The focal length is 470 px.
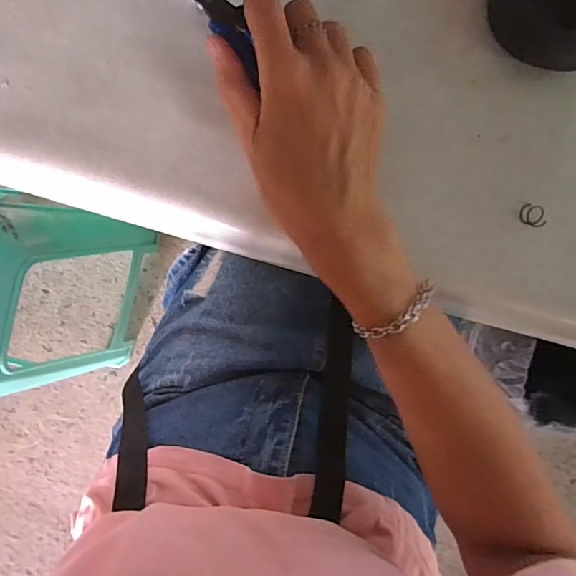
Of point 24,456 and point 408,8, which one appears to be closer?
point 408,8

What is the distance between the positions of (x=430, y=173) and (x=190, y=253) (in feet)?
0.998

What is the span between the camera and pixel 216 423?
15.31 inches

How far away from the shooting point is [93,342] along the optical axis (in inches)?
42.34

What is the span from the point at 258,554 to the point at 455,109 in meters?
0.286

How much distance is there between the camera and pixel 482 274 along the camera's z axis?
300 mm

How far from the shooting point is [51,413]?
3.483ft

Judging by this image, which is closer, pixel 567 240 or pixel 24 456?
pixel 567 240

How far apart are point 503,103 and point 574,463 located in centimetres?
106.3

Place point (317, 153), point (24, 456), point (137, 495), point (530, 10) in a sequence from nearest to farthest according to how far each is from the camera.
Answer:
1. point (317, 153)
2. point (530, 10)
3. point (137, 495)
4. point (24, 456)

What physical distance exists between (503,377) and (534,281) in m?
0.553

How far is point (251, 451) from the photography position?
36.3cm

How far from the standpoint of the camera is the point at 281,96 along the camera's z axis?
0.228 metres

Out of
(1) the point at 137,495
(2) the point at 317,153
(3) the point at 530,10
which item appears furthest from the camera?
(1) the point at 137,495

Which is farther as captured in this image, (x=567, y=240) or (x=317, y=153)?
(x=567, y=240)

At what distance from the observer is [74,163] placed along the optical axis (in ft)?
0.928

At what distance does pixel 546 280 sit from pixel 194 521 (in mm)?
255

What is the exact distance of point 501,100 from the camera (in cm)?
29.4

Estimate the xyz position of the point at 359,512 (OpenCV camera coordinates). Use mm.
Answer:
(49, 160, 359)

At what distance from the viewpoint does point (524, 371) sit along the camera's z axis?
0.774 meters

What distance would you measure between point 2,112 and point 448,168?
0.938ft

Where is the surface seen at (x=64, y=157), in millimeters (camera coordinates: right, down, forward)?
(-145, -85, 282)

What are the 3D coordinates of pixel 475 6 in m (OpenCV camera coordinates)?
(0.115, -0.176, 0.291)
